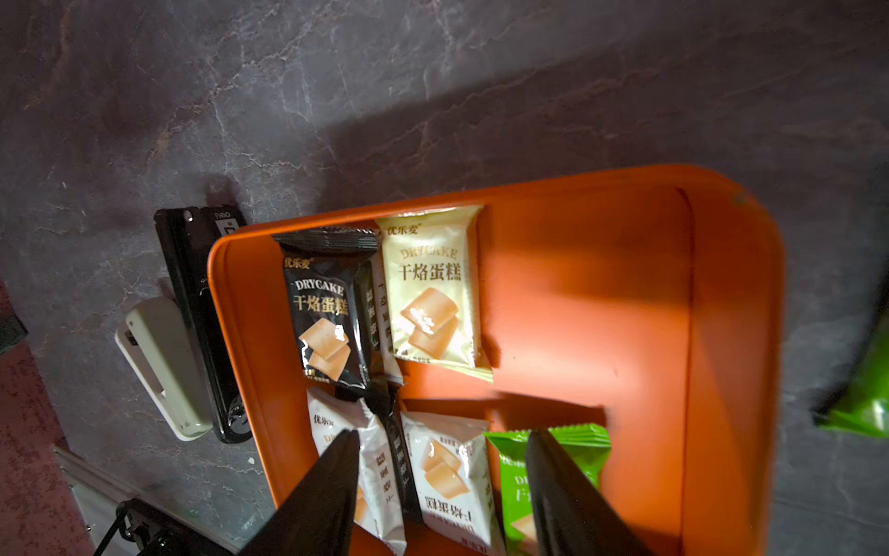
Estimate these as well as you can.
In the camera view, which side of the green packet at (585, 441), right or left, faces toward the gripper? Left
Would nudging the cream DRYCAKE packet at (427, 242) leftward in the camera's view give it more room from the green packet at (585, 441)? Yes
